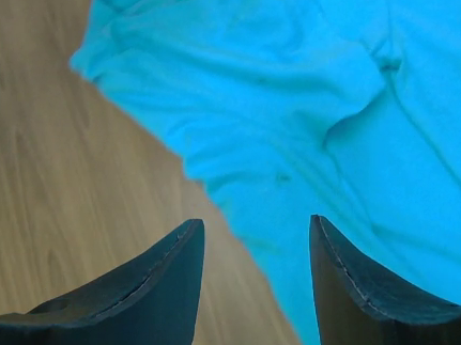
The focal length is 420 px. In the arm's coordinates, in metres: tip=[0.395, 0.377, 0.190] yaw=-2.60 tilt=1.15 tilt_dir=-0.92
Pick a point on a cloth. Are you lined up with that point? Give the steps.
Cloth: at (319, 76)
Where the gripper would land, going straight down: (318, 256)
Error right in the picture ≈ 0.009 m
Error up in the picture ≈ 0.122 m
Picture right, in the arm's axes = (cos(yaw), sin(yaw)) = (cos(-2.60), sin(-2.60)) = (-0.857, -0.516)
Picture up, in the arm's axes = (-sin(yaw), cos(yaw)) = (0.516, -0.857)
Move = error right × picture right + error up × picture up = 0.009 × (-0.857, -0.516) + 0.122 × (0.516, -0.857) = (0.055, -0.109) m
Goal = tip + move = (0.395, 0.377) + (0.055, -0.109) = (0.450, 0.268) m
Length of the move = √(0.055² + (-0.109)²) = 0.122 m
Lined up (within 0.02 m)? 0.122 ≥ 0.02, so no
